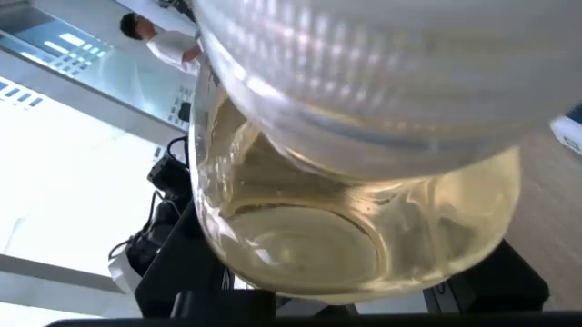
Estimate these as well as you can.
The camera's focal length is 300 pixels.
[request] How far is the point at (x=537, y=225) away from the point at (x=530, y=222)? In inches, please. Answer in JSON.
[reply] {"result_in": 0.3}
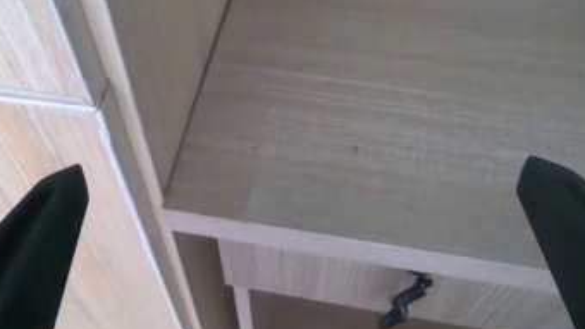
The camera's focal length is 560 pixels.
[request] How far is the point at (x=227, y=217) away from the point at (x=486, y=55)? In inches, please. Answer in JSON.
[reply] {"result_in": 8.9}
